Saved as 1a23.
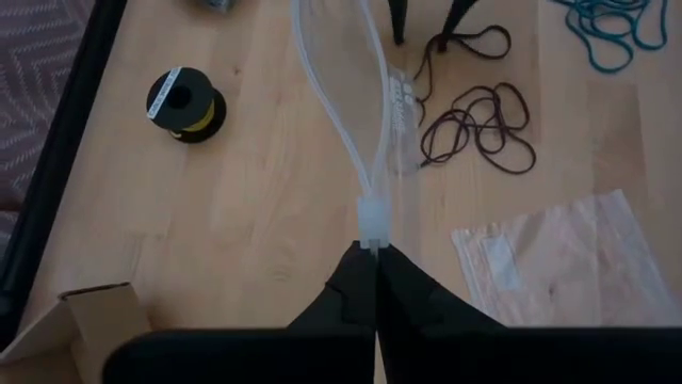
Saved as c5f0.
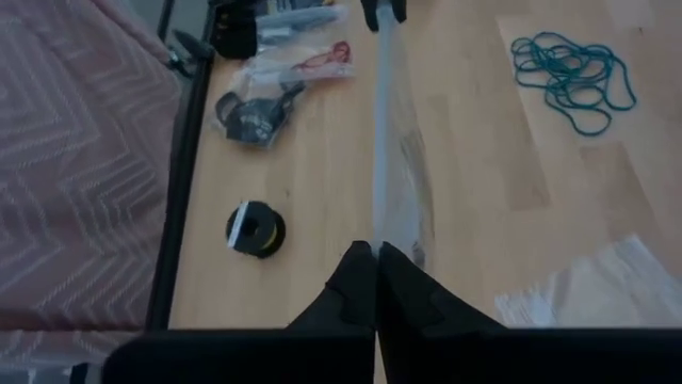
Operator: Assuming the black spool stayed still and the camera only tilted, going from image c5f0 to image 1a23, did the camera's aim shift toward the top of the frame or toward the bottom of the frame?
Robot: Toward the bottom of the frame
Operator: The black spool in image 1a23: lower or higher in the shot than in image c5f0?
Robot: Higher
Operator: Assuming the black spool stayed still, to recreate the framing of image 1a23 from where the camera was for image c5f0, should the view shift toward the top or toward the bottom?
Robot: Toward the bottom
